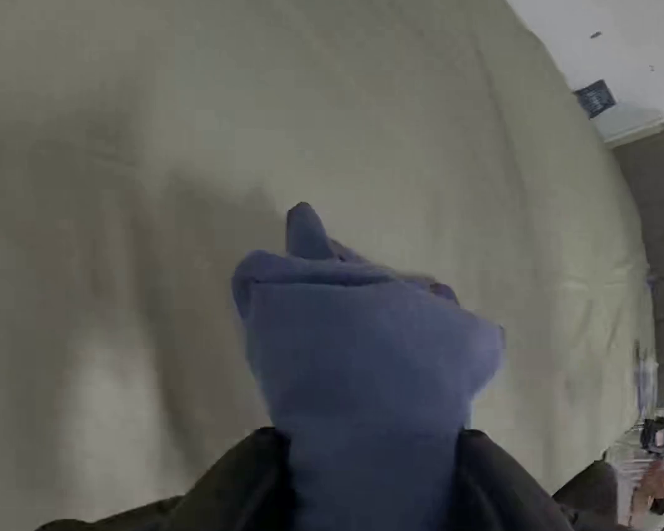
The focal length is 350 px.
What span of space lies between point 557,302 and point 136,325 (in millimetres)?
466

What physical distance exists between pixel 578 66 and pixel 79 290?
56.68 inches

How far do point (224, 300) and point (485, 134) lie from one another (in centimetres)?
34.5

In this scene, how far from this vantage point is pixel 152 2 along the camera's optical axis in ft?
0.562

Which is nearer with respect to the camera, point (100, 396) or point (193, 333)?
point (100, 396)

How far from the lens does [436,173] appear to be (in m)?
0.294

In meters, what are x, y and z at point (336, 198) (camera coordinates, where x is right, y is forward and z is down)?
(0.002, 0.228, -0.044)

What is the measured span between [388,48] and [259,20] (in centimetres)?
13.6

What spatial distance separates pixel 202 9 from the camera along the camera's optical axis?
7.53 inches

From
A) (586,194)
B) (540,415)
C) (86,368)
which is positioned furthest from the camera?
(586,194)

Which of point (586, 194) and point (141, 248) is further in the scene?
point (586, 194)

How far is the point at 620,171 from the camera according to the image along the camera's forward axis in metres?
1.097

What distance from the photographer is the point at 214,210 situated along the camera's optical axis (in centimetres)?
18.1

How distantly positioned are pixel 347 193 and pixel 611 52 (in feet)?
4.243

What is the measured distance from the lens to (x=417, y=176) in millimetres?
279

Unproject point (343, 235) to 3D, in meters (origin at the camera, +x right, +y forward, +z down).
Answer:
(0.007, 0.225, -0.019)

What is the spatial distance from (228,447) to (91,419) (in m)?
0.069

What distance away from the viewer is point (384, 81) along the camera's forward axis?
0.280 m

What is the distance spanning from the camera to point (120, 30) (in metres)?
0.159

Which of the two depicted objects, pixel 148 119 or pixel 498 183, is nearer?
pixel 148 119

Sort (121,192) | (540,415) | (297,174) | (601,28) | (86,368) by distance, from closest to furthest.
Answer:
(86,368) → (121,192) → (297,174) → (540,415) → (601,28)

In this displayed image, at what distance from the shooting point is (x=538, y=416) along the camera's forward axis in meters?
0.336

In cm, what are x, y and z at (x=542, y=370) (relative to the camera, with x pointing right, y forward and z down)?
(24.4, 35.2, 12.4)
